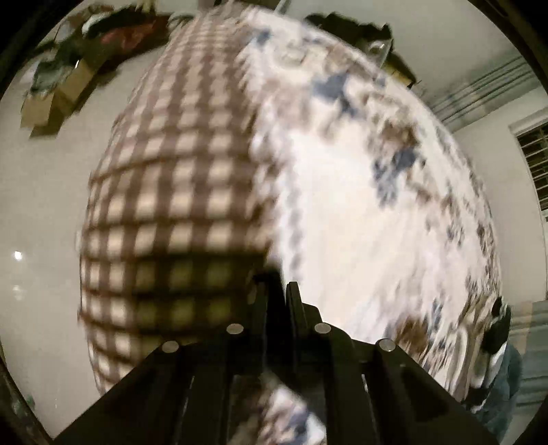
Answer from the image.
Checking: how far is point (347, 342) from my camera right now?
It's 6.5 cm away.
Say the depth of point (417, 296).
Its depth is about 24.5 cm.
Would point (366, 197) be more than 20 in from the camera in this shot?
no
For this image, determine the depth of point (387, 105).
I'd say 33.4 cm.
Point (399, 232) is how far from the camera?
Roughly 24.6 cm from the viewpoint.
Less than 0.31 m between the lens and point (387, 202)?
yes
